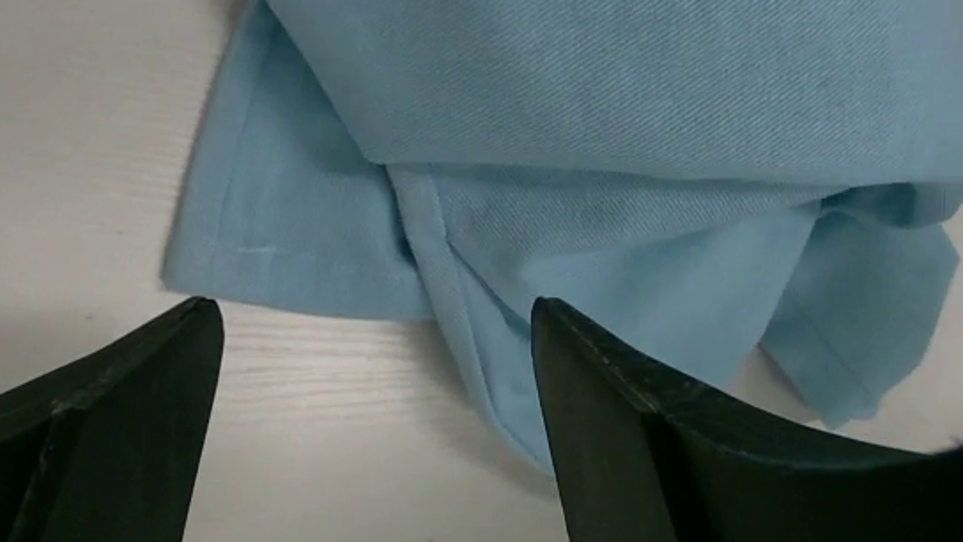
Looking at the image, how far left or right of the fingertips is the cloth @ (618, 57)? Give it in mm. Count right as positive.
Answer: 62
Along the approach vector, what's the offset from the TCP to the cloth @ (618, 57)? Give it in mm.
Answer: 66
